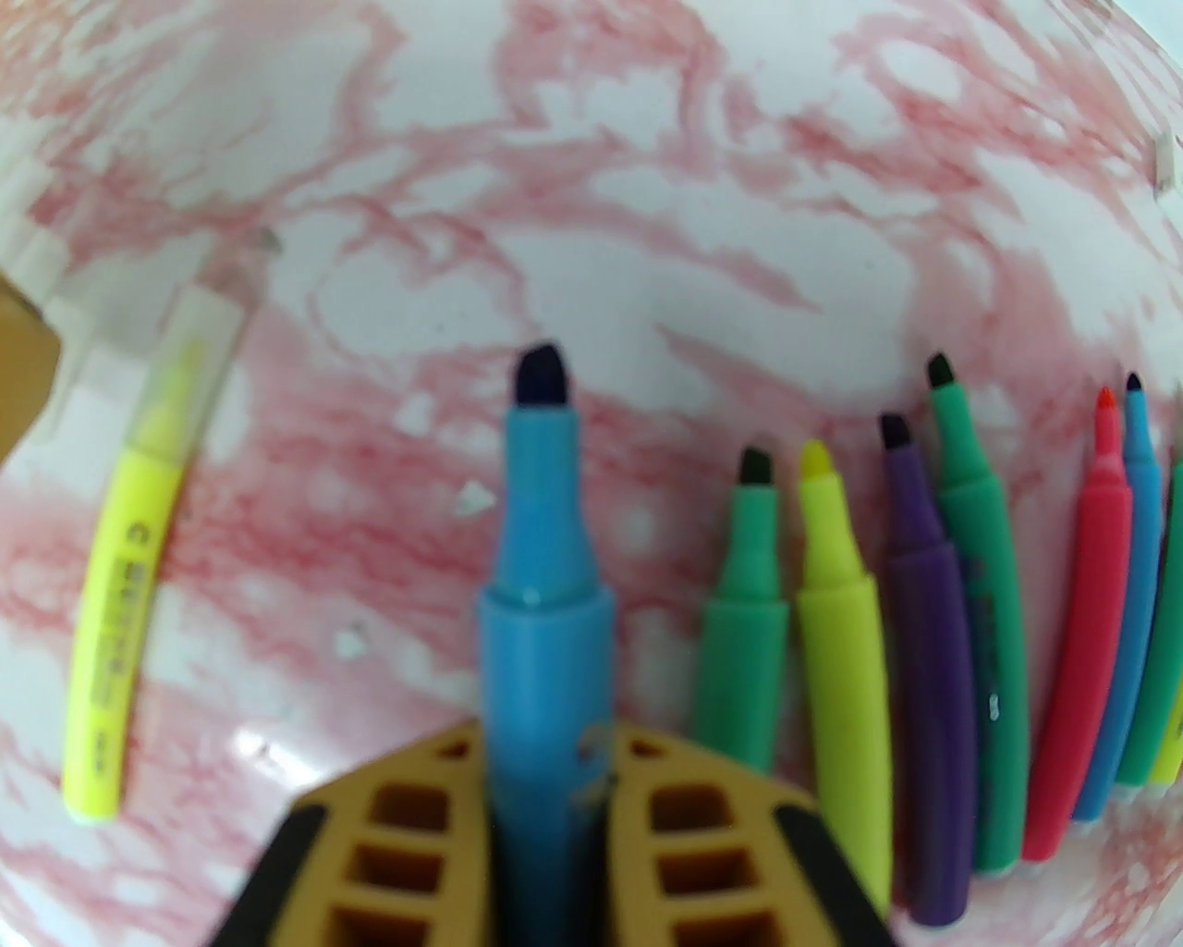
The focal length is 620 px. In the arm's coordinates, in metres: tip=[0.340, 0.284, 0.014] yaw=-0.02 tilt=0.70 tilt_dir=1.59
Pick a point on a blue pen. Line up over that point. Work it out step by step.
Blue pen: pixel (541, 593)
Spot straight below the gripper: (567, 753)
Gap right in the image ≈ -0.003 m
Gap up in the image ≈ 0.027 m
Image right, in the arm's axes = (cos(yaw), sin(yaw)) = (cos(-0.02), sin(-0.02)) = (1.000, -0.020)
Image up, in the arm's axes = (-sin(yaw), cos(yaw)) = (0.020, 1.000)
Move = gap right · image right + gap up · image up = -0.003 · (1.000, -0.020) + 0.027 · (0.020, 1.000) = (-0.002, 0.027) m
Target = tip + move = (0.340, 0.284) + (-0.002, 0.027) = (0.338, 0.311) m
Distance to move = √((-0.002)² + 0.027²) = 0.027 m
Lined up before the move (within 0.02 m)? 0.027 ≥ 0.02, so no
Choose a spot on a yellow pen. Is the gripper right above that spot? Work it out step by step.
Yellow pen: pixel (121, 575)
Spot straight below the gripper: (567, 753)
Gap right in the image ≈ -0.090 m
Gap up in the image ≈ 0.024 m
Image right, in the arm's axes = (cos(yaw), sin(yaw)) = (cos(-0.02), sin(-0.02)) = (1.000, -0.020)
Image up, in the arm's axes = (-sin(yaw), cos(yaw)) = (0.020, 1.000)
Move = gap right · image right + gap up · image up = -0.090 · (1.000, -0.020) + 0.024 · (0.020, 1.000) = (-0.090, 0.026) m
Target = tip + move = (0.340, 0.284) + (-0.090, 0.026) = (0.250, 0.310) m
Distance to move = √((-0.090)² + 0.026²) = 0.094 m
Lined up (within 0.02 m)? 0.094 ≥ 0.02, so no
